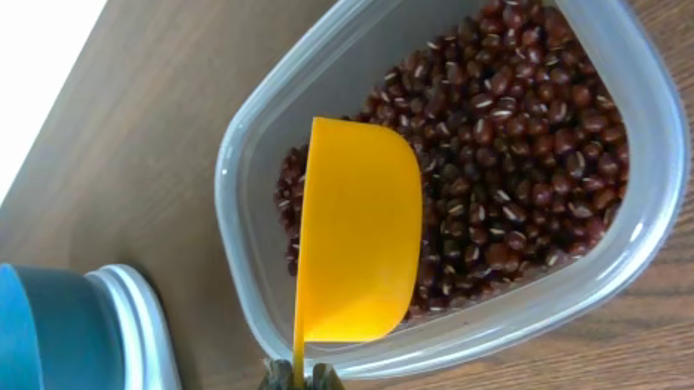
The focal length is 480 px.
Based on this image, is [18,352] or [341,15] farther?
[18,352]

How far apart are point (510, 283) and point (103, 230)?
0.44 m

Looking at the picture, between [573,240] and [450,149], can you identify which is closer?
[573,240]

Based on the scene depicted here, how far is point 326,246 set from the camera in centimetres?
9.9

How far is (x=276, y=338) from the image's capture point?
0.19 meters

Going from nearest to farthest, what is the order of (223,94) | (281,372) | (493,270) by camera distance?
1. (281,372)
2. (493,270)
3. (223,94)

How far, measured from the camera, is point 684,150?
107 mm

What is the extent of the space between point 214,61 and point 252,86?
53 millimetres

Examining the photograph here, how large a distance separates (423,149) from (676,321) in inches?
4.01

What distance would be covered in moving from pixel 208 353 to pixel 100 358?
3.07 inches

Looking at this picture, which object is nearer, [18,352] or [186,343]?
[186,343]

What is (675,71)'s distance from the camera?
0.555ft

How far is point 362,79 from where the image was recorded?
191 mm

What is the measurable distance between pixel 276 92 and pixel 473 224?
0.295 ft

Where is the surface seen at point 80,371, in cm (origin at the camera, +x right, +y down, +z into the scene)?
(-18.5, 12.3, 31.5)

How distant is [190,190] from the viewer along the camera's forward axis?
369mm

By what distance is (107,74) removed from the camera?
47.8 cm

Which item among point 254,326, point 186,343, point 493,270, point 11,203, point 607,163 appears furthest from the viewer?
point 11,203

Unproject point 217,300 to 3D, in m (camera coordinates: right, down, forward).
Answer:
(-0.095, 0.077, 0.342)

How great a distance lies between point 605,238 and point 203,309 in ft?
0.98

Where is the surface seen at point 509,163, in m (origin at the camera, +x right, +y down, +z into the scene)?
(0.052, -0.010, 0.161)

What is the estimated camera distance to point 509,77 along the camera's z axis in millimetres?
160

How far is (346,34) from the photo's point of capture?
0.563 feet
